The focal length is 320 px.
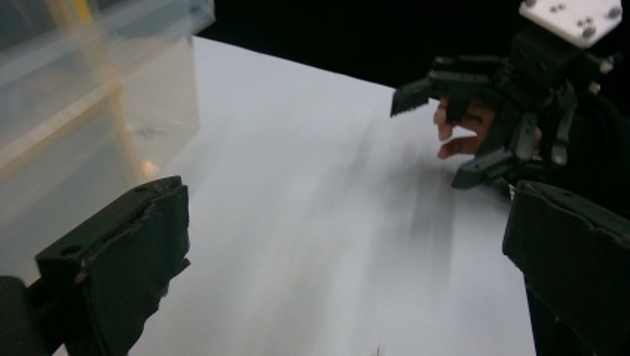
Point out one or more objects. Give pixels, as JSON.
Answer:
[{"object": "clear drawer", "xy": [97, 89]}]

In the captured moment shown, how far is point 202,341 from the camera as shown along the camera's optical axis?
0.726 feet

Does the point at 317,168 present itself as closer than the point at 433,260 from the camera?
No

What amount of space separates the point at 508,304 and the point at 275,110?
322 mm

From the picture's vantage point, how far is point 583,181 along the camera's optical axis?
296 mm

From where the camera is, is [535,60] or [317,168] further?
[317,168]

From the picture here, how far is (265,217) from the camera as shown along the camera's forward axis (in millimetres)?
299

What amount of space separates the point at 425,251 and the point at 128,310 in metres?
0.27

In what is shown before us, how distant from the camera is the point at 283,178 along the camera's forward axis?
334 mm

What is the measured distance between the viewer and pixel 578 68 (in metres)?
0.23

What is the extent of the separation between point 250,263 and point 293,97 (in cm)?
24.9

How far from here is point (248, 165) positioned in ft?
1.12

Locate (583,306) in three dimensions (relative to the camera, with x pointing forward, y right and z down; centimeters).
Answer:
(6.7, 5.6, 2.7)

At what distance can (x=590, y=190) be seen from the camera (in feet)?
0.97

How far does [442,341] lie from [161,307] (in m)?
0.21

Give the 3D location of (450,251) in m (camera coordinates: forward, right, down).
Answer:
(0.300, 0.127, 0.068)

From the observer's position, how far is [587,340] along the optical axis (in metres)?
0.07

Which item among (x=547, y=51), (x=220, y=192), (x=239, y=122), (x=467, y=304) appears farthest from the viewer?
(x=239, y=122)
